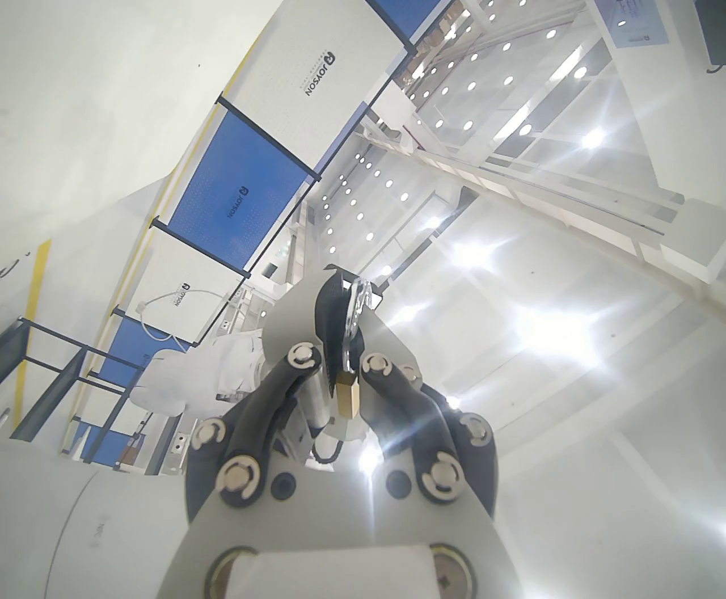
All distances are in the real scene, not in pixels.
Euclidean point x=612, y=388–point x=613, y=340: 788 mm.
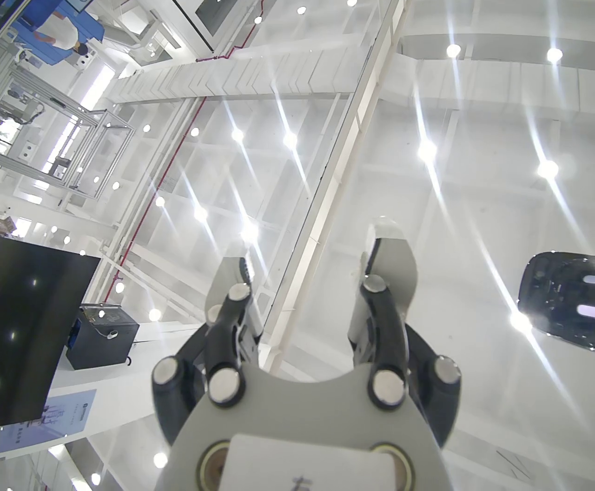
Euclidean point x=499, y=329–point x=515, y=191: 1503 mm.
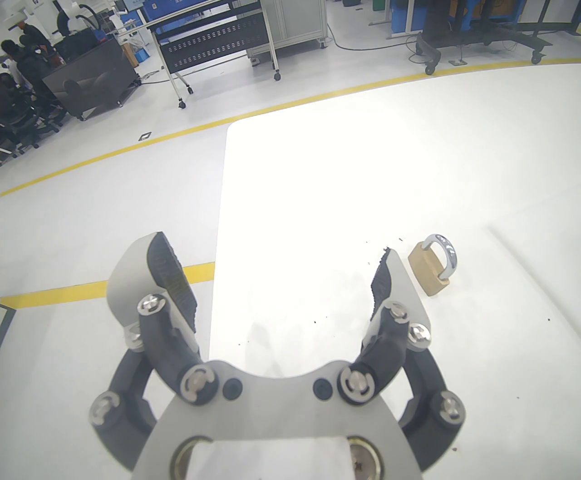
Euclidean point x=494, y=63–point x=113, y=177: 3478 mm.
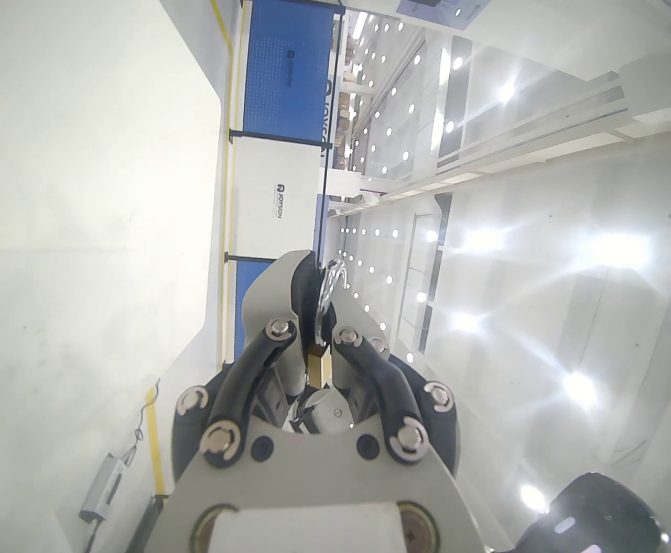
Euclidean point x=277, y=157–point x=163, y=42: 2697 mm.
